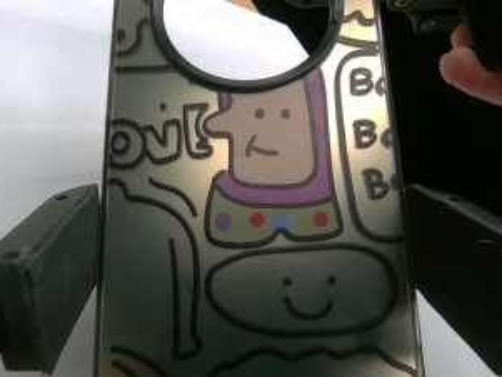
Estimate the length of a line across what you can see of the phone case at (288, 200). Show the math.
Actual size ≈ 7.2 cm
Endpoints: (104, 200), (401, 200)
Size in the image = 401 - 104 = 297 px
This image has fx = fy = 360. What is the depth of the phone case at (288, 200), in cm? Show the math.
Depth = focal length * actual size / size in the image = 360 * 7.2 / 297 = 8.7 cm
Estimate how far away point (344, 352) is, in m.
0.082
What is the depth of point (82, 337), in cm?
11.1
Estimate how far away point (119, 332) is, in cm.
8.4
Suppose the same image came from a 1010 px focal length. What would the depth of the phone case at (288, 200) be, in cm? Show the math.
Depth = focal length * actual size / size in the image = 1010 * 7.2 / 297 = 24.5 cm
